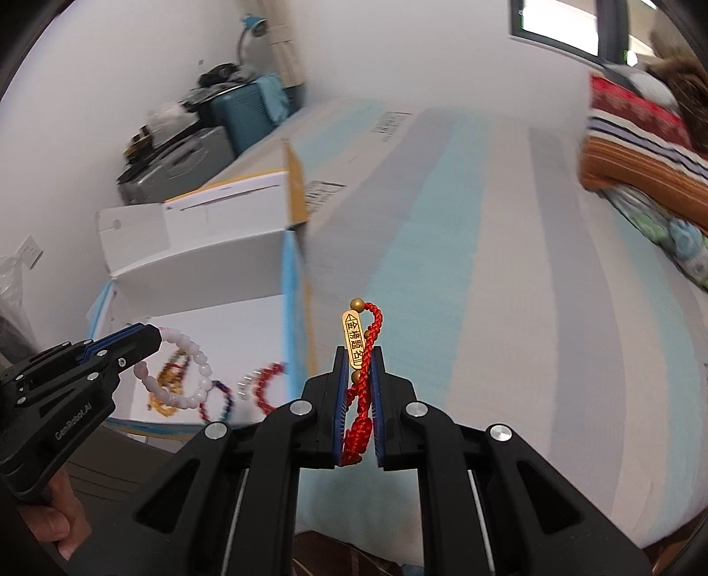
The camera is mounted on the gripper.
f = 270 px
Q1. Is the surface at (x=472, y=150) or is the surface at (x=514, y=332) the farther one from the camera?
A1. The surface at (x=472, y=150).

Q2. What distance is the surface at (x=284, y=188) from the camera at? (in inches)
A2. 20.6 inches.

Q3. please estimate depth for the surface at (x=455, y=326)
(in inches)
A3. 14.0 inches.

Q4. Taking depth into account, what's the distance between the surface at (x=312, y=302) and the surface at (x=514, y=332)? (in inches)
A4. 11.8 inches.

